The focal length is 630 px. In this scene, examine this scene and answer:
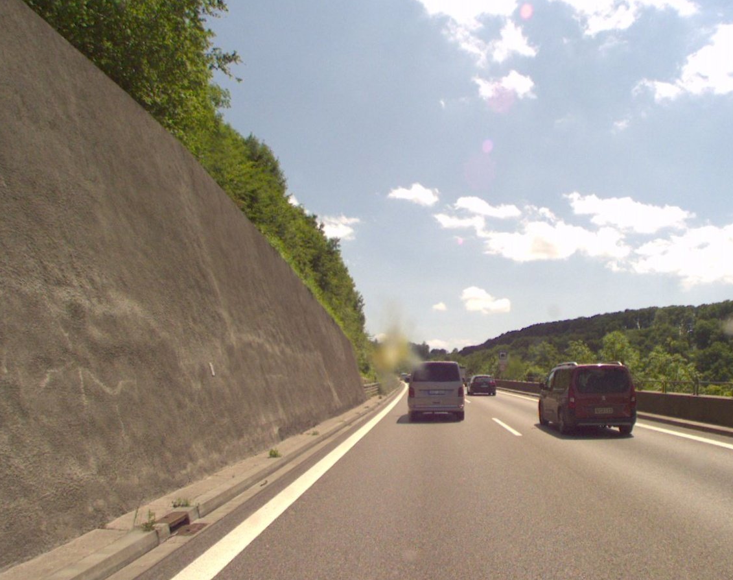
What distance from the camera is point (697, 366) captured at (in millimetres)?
38219

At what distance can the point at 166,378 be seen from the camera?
27.7 feet

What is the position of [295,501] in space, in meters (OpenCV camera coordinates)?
(-0.83, 2.50, 7.39)

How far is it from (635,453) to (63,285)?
979 cm

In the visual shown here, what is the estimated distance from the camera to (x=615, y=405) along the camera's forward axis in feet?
46.5

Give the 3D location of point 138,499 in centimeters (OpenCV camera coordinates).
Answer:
(-239, 221, 667)

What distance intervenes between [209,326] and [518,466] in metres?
5.67

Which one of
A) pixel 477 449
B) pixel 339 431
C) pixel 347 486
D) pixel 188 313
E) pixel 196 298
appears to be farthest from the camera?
pixel 339 431

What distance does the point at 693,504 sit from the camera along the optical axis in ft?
22.0

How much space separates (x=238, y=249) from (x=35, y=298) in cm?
826

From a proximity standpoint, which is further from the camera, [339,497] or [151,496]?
[339,497]

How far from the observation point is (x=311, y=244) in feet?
180

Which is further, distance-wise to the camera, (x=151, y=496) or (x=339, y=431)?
(x=339, y=431)

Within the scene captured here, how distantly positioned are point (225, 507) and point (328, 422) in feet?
37.1

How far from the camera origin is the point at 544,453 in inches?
449

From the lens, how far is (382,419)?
20892 mm

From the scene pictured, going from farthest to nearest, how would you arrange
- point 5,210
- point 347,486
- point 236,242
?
1. point 236,242
2. point 347,486
3. point 5,210

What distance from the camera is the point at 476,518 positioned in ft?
20.5

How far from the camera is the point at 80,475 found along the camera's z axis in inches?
233

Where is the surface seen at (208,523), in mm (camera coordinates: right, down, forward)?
(-1609, 2374, 6390)

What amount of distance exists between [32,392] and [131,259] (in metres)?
3.39

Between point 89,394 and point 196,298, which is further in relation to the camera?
point 196,298

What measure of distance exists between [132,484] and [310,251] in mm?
48334
